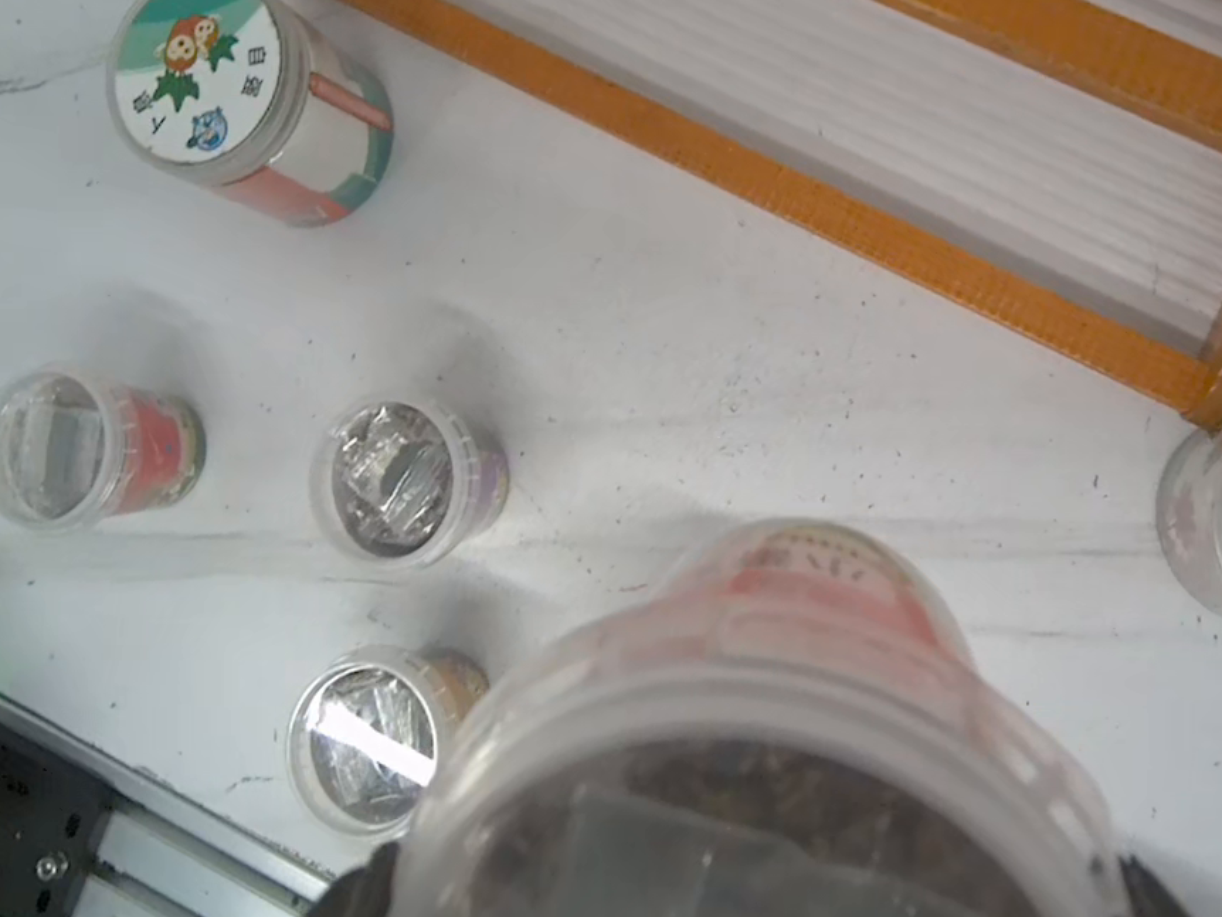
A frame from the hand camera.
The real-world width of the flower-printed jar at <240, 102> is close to 7.6 centimeters.
